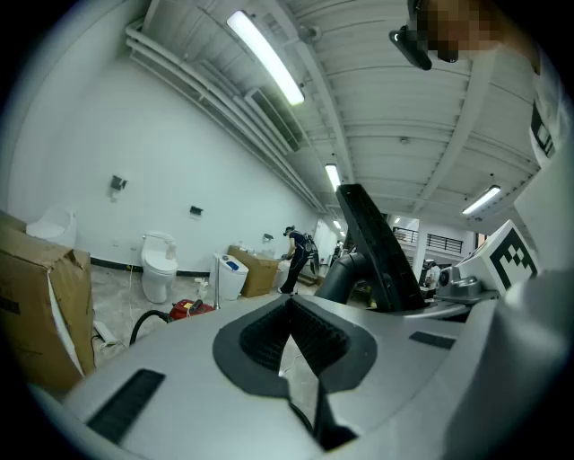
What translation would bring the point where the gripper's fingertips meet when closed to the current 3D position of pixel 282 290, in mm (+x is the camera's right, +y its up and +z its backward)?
(-119, -1208, -2461)

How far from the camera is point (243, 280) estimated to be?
5.728 feet

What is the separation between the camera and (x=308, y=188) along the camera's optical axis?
3.502 meters

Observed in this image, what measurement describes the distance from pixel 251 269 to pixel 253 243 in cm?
94.4

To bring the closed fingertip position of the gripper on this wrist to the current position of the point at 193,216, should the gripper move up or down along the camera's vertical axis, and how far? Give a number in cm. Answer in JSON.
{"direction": "up", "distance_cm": 22.7}

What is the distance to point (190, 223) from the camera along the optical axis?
1.752 meters

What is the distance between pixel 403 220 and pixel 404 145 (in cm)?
315.3

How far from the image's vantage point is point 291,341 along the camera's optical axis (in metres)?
1.207

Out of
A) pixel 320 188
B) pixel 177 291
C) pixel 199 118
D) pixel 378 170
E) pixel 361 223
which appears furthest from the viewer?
pixel 320 188

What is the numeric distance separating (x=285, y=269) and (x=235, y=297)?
1235mm

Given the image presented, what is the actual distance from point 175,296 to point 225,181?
1838 mm

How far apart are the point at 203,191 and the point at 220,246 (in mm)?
975

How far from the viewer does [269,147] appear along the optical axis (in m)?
2.171

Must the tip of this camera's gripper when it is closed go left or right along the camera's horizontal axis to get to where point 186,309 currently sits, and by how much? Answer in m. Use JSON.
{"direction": "left", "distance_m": 0.637}

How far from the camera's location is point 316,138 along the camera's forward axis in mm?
2112

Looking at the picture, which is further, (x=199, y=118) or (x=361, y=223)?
(x=199, y=118)

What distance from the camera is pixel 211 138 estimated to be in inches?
67.09

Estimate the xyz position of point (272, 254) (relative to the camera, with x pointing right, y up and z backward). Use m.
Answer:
(-0.375, -0.619, -3.060)

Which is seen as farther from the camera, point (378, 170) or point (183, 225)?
point (378, 170)

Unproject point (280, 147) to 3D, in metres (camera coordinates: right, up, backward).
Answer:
(-0.149, 1.448, -2.243)

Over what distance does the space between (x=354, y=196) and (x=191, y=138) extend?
2300 mm

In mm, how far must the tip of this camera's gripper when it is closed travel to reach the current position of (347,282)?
55

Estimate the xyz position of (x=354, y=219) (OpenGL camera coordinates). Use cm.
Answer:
(8.5, 1.0, -16.4)

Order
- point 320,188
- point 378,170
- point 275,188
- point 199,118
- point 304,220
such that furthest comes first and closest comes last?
point 304,220, point 320,188, point 275,188, point 378,170, point 199,118

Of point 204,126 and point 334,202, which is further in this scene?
point 334,202

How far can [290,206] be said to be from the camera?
12.268 feet

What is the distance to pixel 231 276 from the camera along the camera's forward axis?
1634 mm
